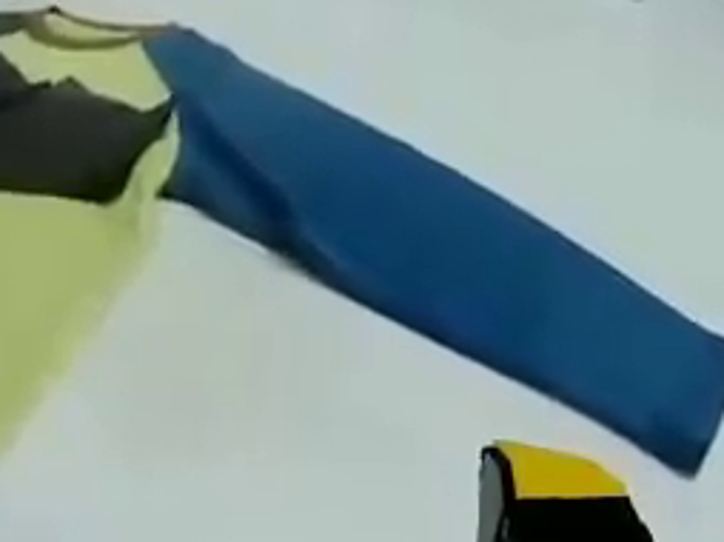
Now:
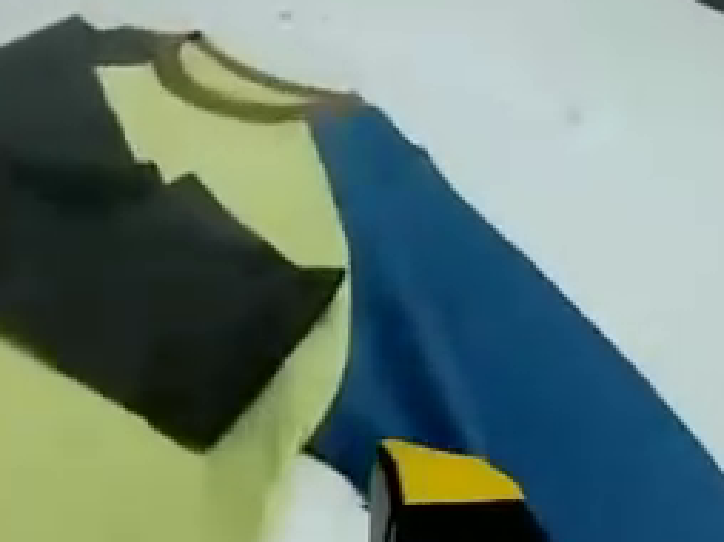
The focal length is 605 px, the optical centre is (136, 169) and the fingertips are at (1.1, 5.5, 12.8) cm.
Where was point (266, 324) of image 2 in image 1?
[128, 139]
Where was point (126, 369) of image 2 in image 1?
[46, 176]
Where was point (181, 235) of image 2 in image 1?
[63, 107]
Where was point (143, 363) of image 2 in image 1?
[56, 170]
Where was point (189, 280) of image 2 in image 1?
[74, 128]
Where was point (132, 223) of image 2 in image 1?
[31, 109]
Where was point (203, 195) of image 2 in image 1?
[75, 86]
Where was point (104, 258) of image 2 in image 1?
[17, 130]
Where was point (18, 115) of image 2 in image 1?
out of view
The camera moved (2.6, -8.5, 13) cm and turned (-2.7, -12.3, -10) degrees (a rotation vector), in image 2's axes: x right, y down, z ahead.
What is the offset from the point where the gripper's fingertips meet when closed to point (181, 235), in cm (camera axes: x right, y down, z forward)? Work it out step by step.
Match in image 1: (63, 107)
Lens distortion: small
Corrected for the turn = (63, 107) rotated by (2.7, 12.3, 10) degrees = (207, 78)
Shift in y = 78 − 235 = -157 px
Pixels from centre = 78 − 169 = -91 px
Depth = (focal length × move down − pixels from centre × move ahead) ÷ shift = (605 × (-8.5) − (-91) × 13) ÷ (-157) = (-5142.5 − (-1183)) ÷ (-157) = -3959.5 ÷ (-157) = 25.2 cm
Right of the camera = (x − centre x) × depth ÷ focal length = (181 − 136) × 25.2 ÷ 605 = 1.9 cm
Down from the camera = (y − centre y) × depth ÷ focal length = (235 − 169) × 25.2 ÷ 605 = 2.7 cm
Offset = (right, down, depth) − fingertips = (1.9, 2.7, 25.2) − (1.1, 5.5, 12.8) = (0.8, -2.8, 12.4) cm
Is that point where the fingertips would close? no
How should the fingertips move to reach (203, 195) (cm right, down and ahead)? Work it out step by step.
Match in image 1: (75, 86)
Lens distortion: small
Corrected for the turn = (75, 86) rotated by (2.7, 12.3, 10) degrees = (223, 58)
Shift in y = 58 − 195 = -137 px
Pixels from centre = 58 − 169 = -111 px
Depth = (focal length × move down − pixels from centre × move ahead) ÷ shift = (605 × (-8.5) − (-111) × 13) ÷ (-137) = (-5142.5 − (-1443)) ÷ (-137) = -3699.5 ÷ (-137) = 27.0 cm
Right of the camera = (x − centre x) × depth ÷ focal length = (203 − 136) × 27.0 ÷ 605 = 3.0 cm
Down from the camera = (y − centre y) × depth ÷ focal length = (195 − 169) × 27.0 ÷ 605 = 1.2 cm
Offset = (right, down, depth) − fingertips = (3.0, 1.2, 27.0) − (1.1, 5.5, 12.8) = (1.9, -4.3, 14.2) cm
Is that point where the fingertips would close? no
